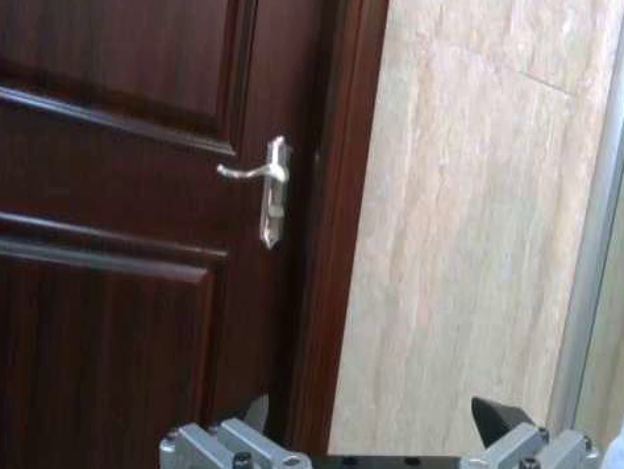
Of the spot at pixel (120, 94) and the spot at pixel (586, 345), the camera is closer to the spot at pixel (120, 94).
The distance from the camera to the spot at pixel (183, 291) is 28.8 in.
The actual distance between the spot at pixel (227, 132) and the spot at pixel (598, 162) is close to 28.0 in.
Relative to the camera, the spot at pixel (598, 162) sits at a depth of 31.8 in.
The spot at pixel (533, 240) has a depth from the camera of 30.9 in.
